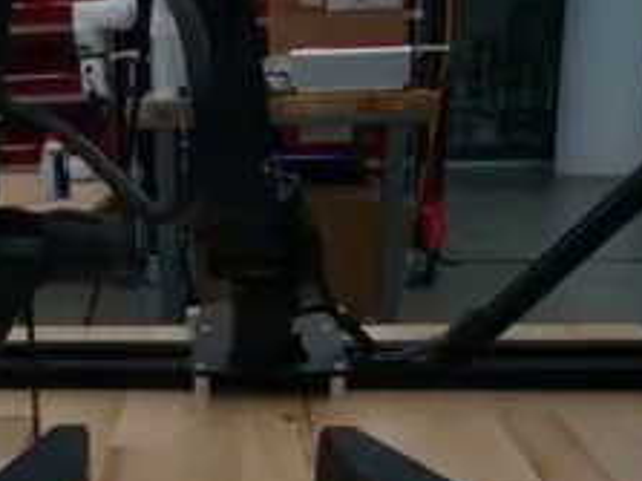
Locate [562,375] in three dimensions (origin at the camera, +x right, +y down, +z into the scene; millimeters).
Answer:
(183, 107, 773)

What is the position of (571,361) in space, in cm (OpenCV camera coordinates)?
(19.1, 9.7, 78.1)

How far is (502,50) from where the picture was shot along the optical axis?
217.71 inches

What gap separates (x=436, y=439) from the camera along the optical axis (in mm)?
662

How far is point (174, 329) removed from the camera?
872 mm

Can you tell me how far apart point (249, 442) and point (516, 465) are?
0.174 meters

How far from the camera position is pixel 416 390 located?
0.762 m

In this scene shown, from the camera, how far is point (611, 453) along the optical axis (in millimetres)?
653

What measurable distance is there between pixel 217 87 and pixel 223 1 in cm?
6.0

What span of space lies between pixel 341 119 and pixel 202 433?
183.5 cm

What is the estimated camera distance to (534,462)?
0.631 metres

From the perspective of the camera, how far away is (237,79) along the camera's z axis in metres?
0.661

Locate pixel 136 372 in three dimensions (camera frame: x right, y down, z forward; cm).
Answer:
(-15.0, 10.8, 74.4)

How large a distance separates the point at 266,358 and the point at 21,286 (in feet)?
1.250

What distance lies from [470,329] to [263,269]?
0.172 metres

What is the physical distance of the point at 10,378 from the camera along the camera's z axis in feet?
2.407

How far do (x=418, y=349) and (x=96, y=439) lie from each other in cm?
27.9

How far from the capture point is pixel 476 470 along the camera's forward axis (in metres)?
0.616
